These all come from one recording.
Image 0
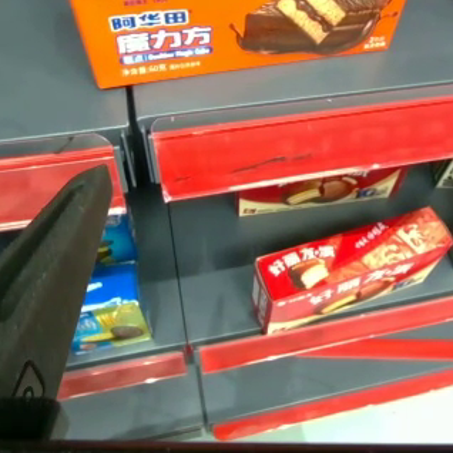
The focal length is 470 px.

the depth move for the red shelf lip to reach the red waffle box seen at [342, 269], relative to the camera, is farther
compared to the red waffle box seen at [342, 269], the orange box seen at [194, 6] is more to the left in this shot.
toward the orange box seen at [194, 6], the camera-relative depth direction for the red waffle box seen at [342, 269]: closer
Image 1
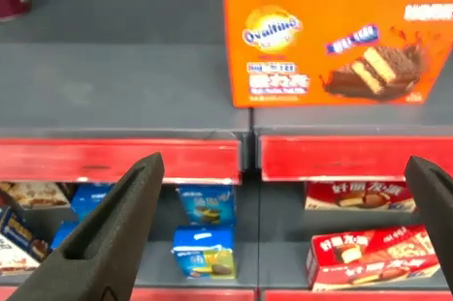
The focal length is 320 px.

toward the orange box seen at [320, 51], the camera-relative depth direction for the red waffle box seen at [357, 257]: closer
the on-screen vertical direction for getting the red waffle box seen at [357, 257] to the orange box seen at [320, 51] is up
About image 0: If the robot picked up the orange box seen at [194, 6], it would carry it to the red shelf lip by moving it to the right in the frame.
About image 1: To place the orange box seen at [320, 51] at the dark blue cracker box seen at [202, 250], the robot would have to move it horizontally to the left in the image.
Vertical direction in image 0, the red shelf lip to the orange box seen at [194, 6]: up.
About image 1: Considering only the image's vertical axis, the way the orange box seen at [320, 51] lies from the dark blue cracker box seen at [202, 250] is up.
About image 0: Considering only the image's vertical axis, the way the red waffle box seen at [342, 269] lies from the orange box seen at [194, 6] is down.
